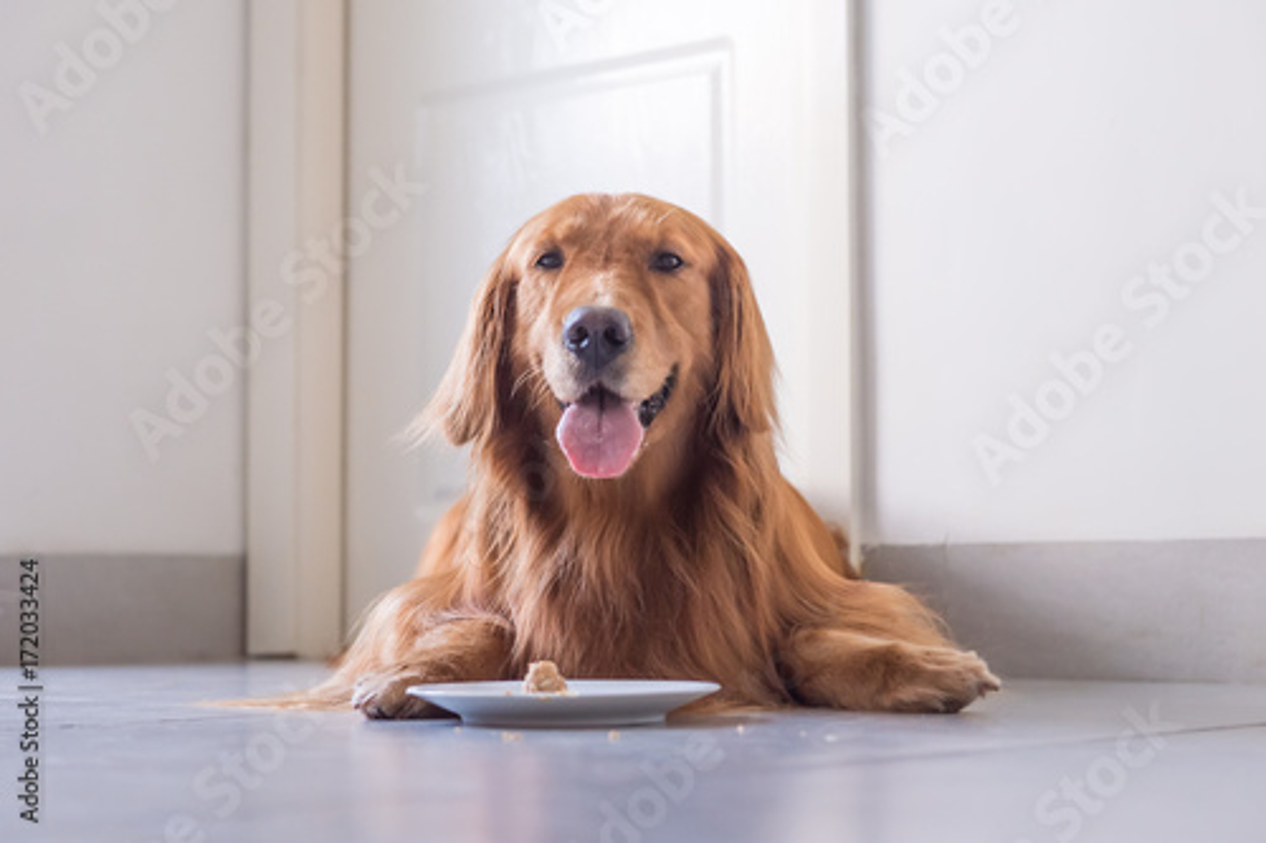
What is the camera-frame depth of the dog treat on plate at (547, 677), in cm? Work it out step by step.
Edge pixels: (523, 681), (566, 681)
Real size across the view ≈ 2.7 cm
Apparent size = 566 − 523 = 43 px
Focal length ≈ 3070 px
Distance = focal length × real size / apparent size = 3070 × 2.7 / 43 = 192.8 cm
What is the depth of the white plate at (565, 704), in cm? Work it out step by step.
Edge pixels: (407, 694), (713, 694)
Real size across the view ≈ 18.9 cm
Apparent size = 713 − 407 = 306 px
Distance = focal length × real size / apparent size = 3070 × 18.9 / 306 = 189.6 cm
